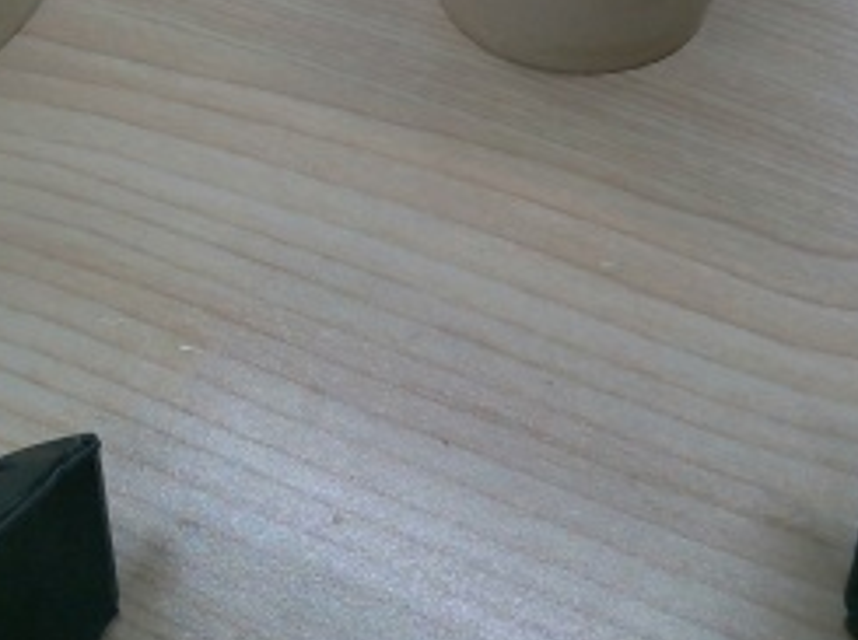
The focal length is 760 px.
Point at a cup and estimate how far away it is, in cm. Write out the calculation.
Pixel: (558, 33)
Opposite edges: (467, 33), (695, 33)
Apparent size = 695 - 467 = 228 px
Actual size: about 4.2 cm
Distance from the camera = focal length * actual size / apparent size = 760 * 4.2 / 228 = 14.0 cm
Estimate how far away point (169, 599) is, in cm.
9.9
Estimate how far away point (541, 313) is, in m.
0.117
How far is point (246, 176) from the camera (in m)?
0.129
